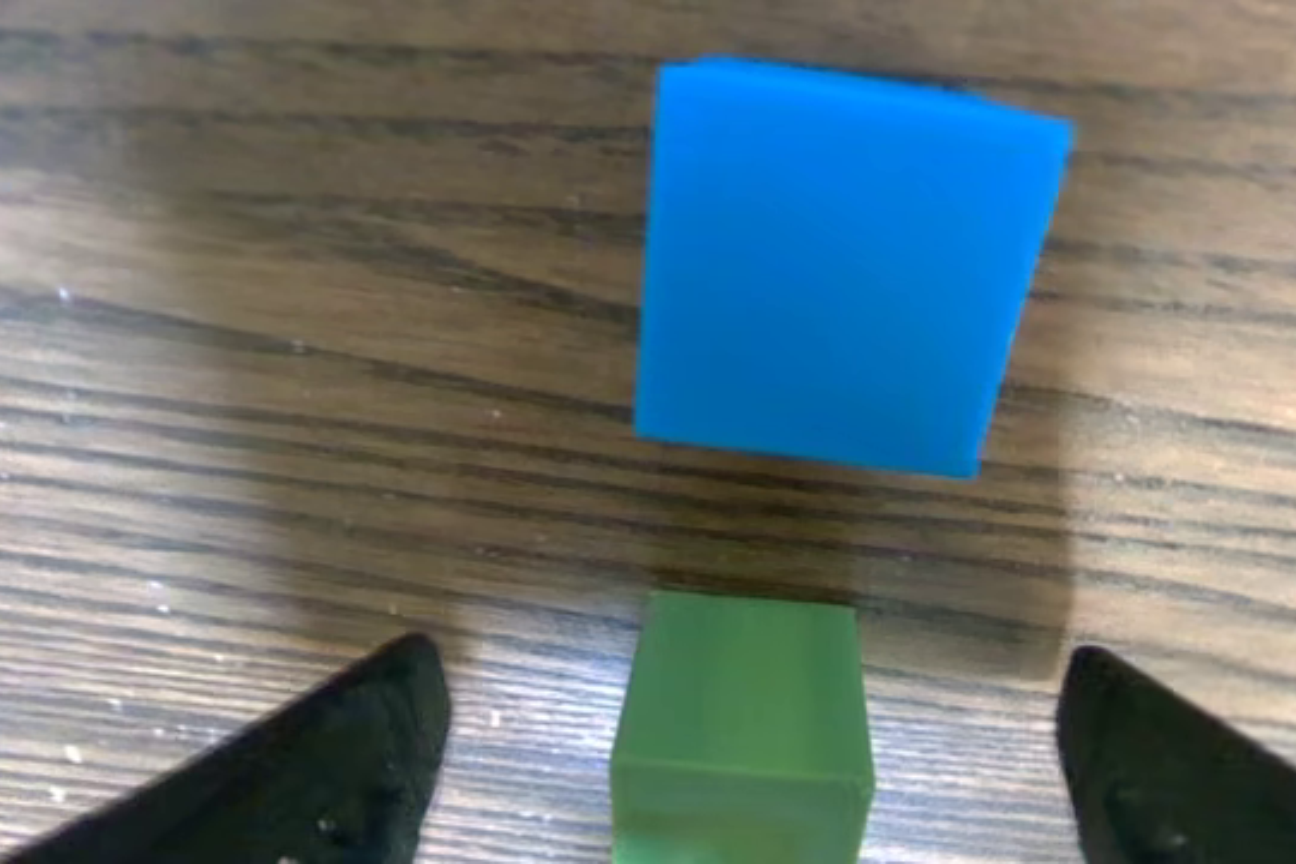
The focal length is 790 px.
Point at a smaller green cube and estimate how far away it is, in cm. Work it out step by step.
Pixel: (745, 718)
Edge pixels: (618, 727), (867, 727)
Span in the image = 867 − 618 = 249 px
Actual span ≈ 2.5 cm
Distance from the camera = focal length × actual span ÷ span in the image = 790 × 2.5 ÷ 249 = 7.9 cm
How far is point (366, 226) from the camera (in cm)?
8.0
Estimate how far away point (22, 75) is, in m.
0.075
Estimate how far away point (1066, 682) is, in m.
0.094
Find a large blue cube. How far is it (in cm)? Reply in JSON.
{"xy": [850, 265], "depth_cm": 5.3}
